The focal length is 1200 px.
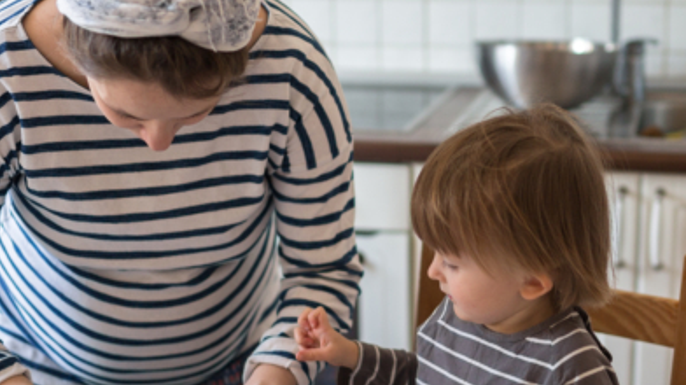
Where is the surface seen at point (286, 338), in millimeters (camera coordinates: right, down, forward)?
(-58, 149, 1215)

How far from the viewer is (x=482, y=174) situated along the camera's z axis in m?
1.05

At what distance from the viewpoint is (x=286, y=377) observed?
3.87 feet

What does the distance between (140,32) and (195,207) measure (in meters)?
0.32

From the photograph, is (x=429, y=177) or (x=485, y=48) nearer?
(x=429, y=177)

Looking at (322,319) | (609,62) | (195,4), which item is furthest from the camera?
(609,62)

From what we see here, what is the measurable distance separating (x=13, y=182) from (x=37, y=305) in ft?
0.56

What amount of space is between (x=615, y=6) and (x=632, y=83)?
17cm

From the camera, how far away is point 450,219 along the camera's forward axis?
42.0 inches

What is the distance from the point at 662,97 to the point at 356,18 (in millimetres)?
698

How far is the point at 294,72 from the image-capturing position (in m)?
1.22

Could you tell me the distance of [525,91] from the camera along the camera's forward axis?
2.33 meters

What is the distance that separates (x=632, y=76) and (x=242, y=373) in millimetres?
1278

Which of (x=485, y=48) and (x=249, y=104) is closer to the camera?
(x=249, y=104)

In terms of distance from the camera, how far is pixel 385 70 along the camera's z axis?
2.69 m

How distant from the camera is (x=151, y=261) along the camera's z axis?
49.5 inches

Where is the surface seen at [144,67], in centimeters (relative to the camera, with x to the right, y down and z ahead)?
(-16, -10, 99)

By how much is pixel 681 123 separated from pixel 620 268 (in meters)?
0.53

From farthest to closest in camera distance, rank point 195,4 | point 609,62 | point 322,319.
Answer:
point 609,62 > point 322,319 > point 195,4

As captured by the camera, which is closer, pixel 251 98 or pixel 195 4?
pixel 195 4

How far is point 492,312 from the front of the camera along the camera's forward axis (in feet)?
3.60

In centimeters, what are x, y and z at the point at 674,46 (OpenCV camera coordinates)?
(70, -31, 252)

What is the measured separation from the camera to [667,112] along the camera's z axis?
8.00ft
